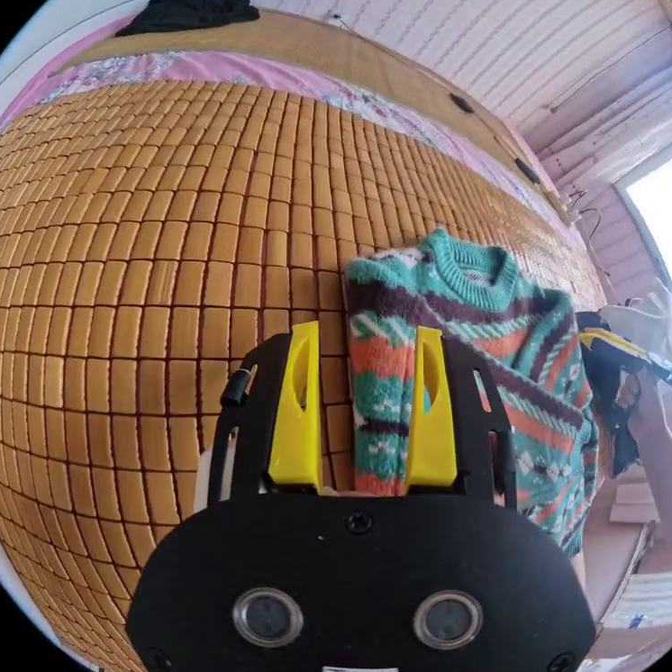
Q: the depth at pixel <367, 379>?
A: About 0.186 m from the camera.
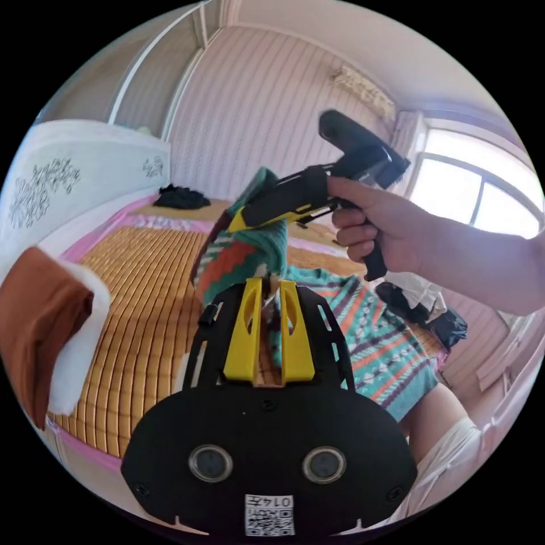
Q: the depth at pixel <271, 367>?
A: About 0.294 m from the camera.
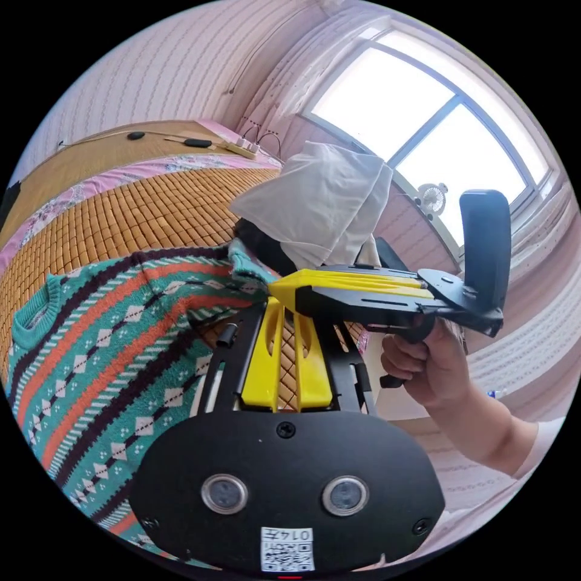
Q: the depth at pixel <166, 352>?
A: About 0.179 m from the camera.
